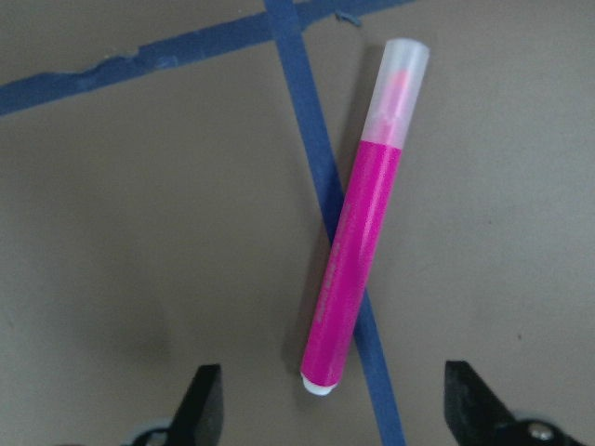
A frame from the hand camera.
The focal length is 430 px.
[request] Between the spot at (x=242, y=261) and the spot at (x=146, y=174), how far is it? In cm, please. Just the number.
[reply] 5
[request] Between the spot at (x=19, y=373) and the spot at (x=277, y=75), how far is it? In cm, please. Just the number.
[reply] 15
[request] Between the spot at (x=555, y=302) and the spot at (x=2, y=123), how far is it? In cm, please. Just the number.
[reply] 23
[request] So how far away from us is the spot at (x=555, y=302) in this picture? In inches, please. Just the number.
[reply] 7
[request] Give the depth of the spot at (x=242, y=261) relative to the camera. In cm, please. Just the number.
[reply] 17
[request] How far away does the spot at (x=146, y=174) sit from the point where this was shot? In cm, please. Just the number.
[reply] 16
